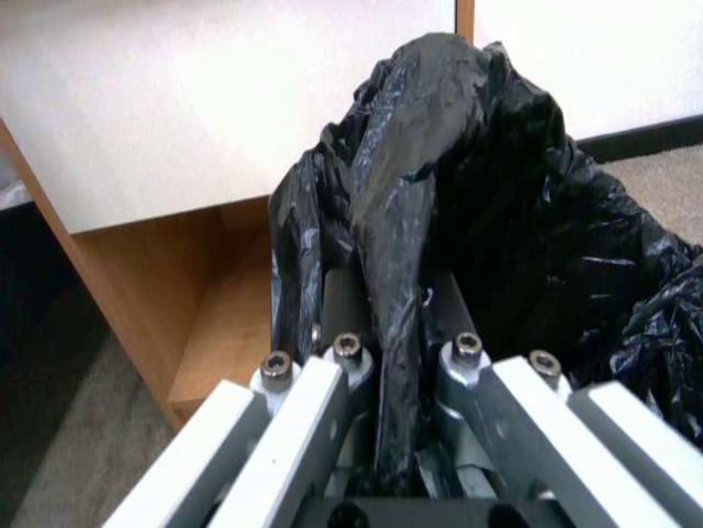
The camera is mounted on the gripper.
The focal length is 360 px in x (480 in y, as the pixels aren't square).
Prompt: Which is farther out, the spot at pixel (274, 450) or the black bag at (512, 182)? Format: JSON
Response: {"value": "black bag at (512, 182)"}

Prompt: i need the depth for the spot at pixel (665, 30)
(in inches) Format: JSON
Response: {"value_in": 24.6}

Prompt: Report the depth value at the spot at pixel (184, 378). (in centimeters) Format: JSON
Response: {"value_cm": 48.5}

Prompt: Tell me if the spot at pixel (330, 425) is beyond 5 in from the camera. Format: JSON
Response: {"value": false}

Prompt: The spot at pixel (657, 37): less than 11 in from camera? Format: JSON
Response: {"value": false}

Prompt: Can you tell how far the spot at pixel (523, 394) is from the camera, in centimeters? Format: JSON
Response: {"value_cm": 7.6}

